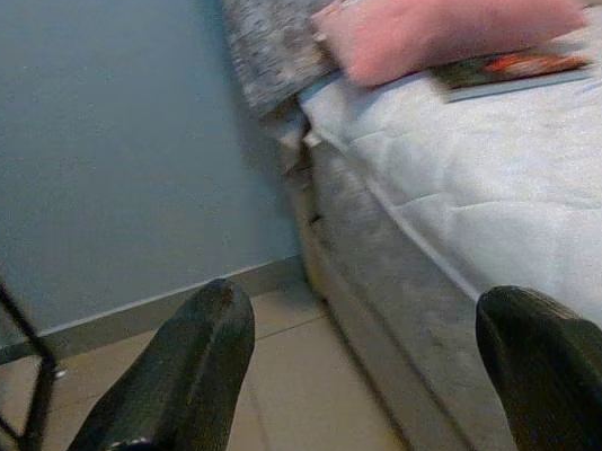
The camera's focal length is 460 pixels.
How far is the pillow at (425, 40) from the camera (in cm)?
76.8
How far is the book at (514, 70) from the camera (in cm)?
64.6
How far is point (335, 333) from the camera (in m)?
1.142
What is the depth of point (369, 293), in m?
0.788
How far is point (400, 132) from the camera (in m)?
0.635
